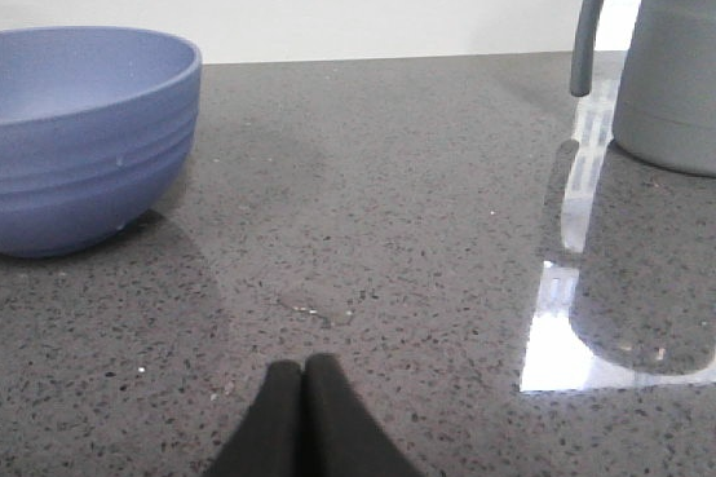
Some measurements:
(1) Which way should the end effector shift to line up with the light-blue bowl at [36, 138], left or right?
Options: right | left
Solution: left
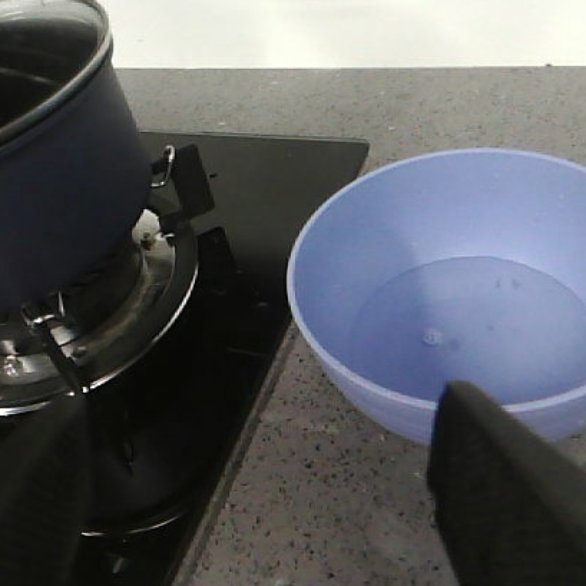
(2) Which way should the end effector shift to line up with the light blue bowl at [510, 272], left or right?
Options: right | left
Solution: right
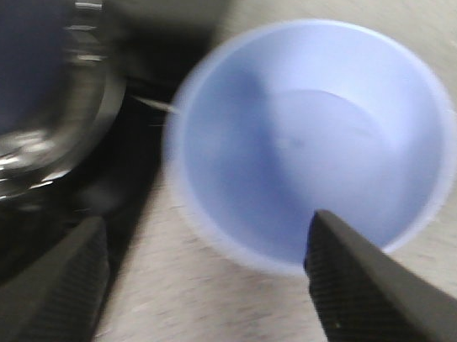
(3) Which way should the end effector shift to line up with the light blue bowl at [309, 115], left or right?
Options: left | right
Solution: right
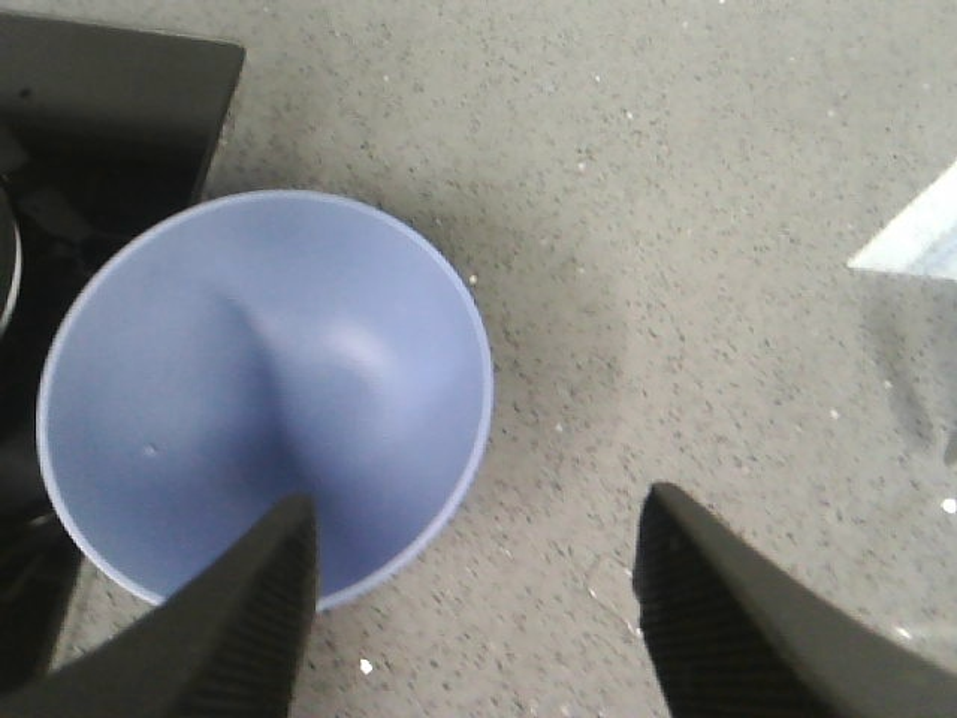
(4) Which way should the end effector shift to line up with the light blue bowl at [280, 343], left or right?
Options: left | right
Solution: left
